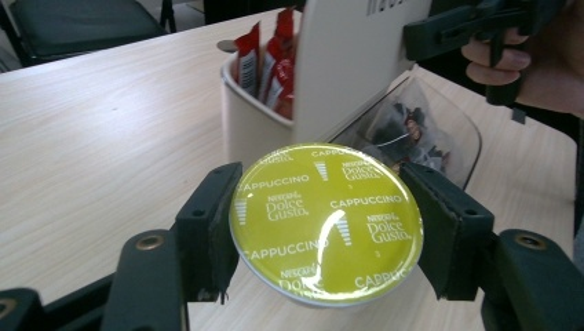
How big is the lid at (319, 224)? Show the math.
Real span ≈ 5.1 cm
Edges: (230, 224), (420, 224)
Span in pixels = 420 - 230 = 190 px
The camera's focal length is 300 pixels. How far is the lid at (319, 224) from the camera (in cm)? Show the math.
Distance = focal length × real span / span in pixels = 300 × 5.1 / 190 = 8.1 cm
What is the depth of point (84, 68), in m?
0.389
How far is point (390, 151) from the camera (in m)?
0.237
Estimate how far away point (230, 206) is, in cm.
8.3
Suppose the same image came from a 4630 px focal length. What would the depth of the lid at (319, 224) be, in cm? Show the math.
Distance = focal length × real span / span in pixels = 4630 × 5.1 / 190 = 124.3 cm
